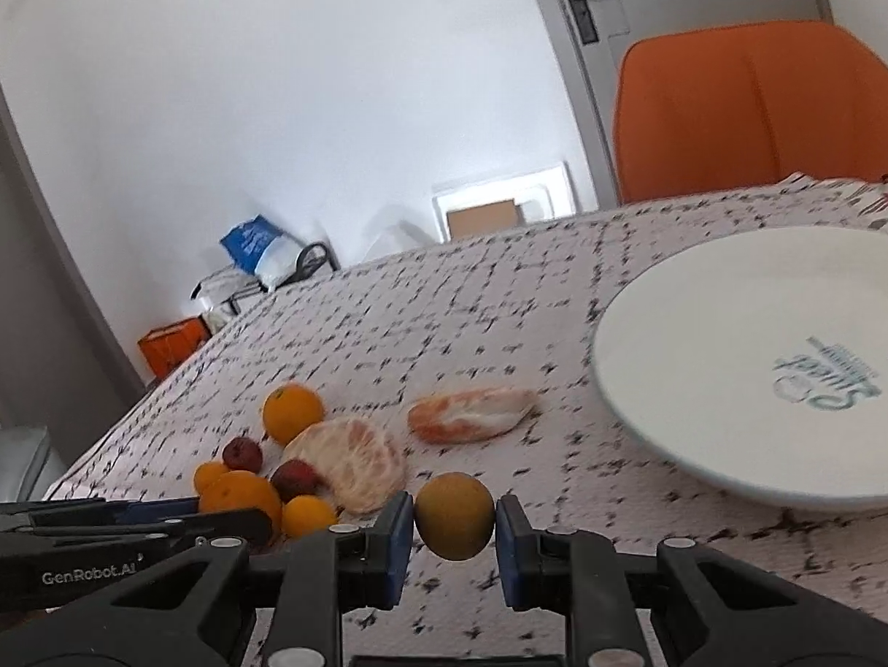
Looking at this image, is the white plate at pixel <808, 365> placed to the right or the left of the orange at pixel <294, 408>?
Right
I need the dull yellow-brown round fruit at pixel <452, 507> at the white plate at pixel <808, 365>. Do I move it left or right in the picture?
Right
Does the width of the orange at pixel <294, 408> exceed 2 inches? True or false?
False
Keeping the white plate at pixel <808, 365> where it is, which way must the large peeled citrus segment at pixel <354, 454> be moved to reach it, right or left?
Right
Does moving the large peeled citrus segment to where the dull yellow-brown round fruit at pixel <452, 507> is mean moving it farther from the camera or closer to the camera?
Closer
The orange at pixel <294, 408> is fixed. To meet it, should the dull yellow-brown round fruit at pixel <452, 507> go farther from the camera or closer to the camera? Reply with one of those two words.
Farther
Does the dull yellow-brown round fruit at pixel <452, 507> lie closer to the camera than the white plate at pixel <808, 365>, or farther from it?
Closer
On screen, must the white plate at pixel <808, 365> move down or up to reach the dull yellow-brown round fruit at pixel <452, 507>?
Down
